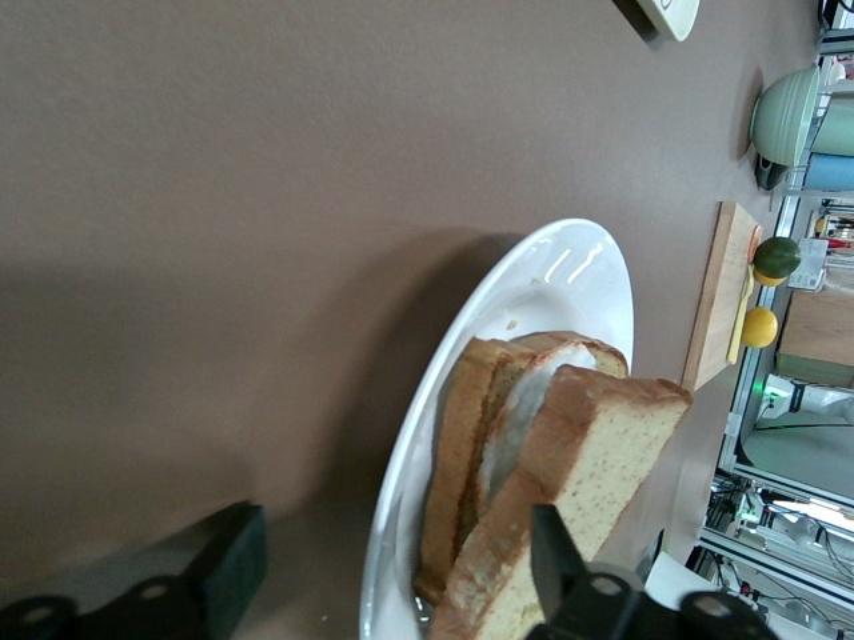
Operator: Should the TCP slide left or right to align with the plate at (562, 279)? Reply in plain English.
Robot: For alignment with the plate at (562, 279), the direction of travel is right.
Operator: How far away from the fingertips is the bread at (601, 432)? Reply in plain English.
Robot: The distance from the fingertips to the bread at (601, 432) is 0.070 metres.
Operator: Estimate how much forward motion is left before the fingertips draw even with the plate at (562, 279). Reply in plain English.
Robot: Moving straight along its axis, the tool tip reaches the level of the plate at (562, 279) after 0.062 metres.
